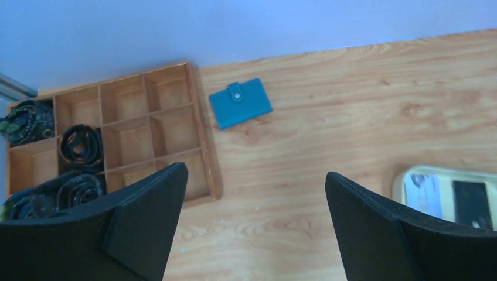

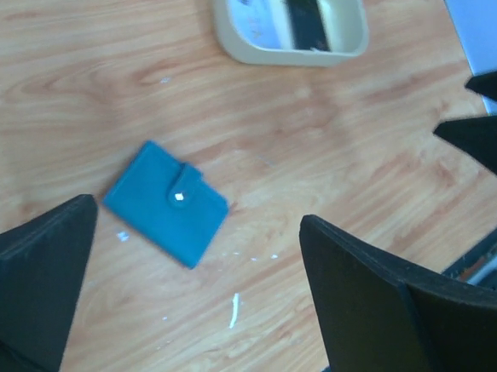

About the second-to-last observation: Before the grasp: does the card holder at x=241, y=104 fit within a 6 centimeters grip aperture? No
